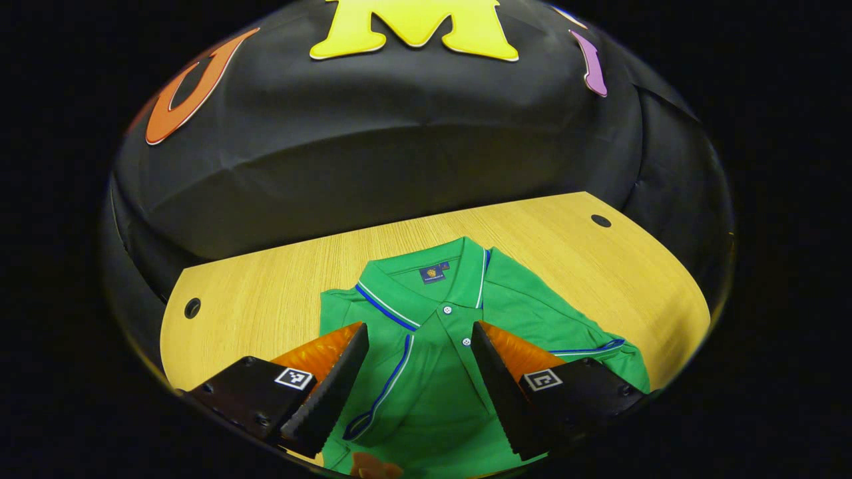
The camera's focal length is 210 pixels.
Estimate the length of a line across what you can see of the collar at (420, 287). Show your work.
True size ≈ 14.4 cm
Endpoints: (369, 301), (485, 271)
Apparent size = √((485 − 369)² + (301 − 271)²) = 120 px
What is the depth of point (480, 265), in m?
0.258
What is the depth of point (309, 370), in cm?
7.6
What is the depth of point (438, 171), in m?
0.327
